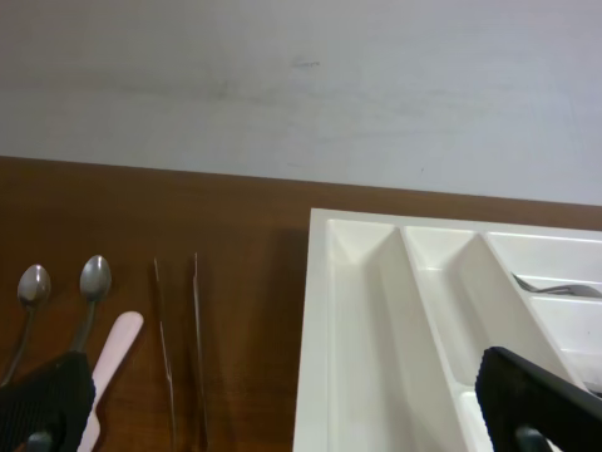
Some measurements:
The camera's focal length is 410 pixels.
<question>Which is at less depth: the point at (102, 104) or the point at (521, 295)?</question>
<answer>the point at (521, 295)</answer>
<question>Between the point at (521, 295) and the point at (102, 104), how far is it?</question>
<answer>0.583 m</answer>
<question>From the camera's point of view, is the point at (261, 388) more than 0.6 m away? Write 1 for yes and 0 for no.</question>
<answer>0</answer>
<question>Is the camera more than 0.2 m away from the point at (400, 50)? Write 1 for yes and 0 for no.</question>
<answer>1</answer>
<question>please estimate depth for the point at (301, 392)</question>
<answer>0.225 m</answer>
